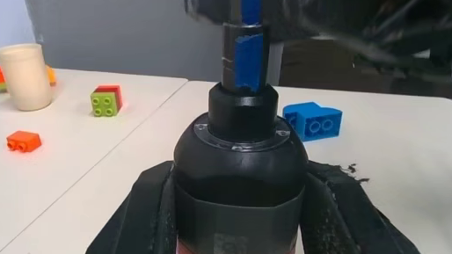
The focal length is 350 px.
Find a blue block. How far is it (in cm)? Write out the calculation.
Location: (315, 122)
Opposite edges: (310, 102), (316, 140)
Size in pixels = √((316 - 310)² + (140 - 102)²) = 38 px
True size ≈ 4.6 cm
Depth = focal length × true size / size in pixels = 350 × 4.6 / 38 = 42.4 cm
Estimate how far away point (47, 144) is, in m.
0.419
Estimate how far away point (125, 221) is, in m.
0.069
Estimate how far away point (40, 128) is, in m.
0.459
